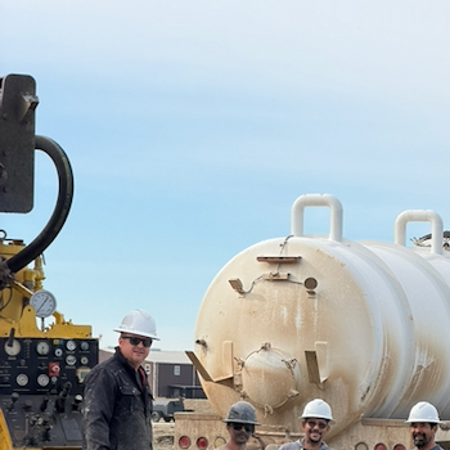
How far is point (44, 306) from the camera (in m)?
13.96
